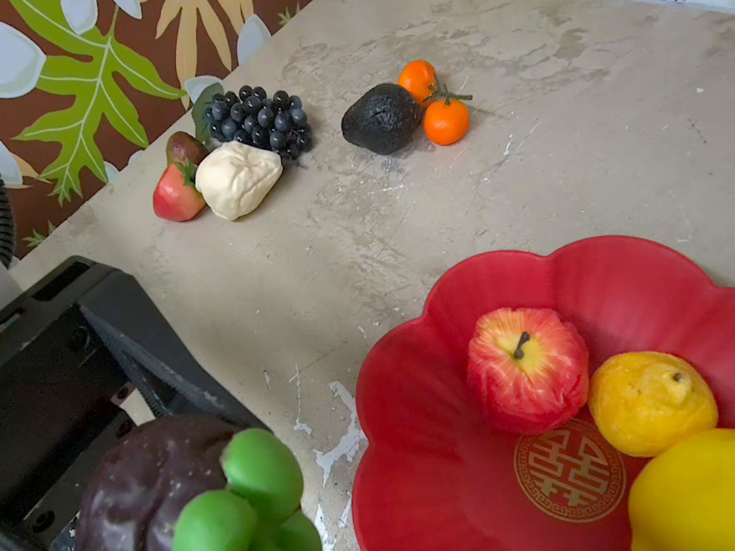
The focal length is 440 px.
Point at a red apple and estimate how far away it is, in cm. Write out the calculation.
Location: (524, 350)
Endpoints: (526, 434), (530, 309)
Size in the image = √((530 − 526)² + (434 − 309)²) = 125 px
Actual size ≈ 6.7 cm
Distance from the camera = focal length × actual size / size in the image = 440 × 6.7 / 125 = 23.6 cm
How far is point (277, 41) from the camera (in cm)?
63.6
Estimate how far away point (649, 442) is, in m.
0.23
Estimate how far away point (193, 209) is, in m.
0.48
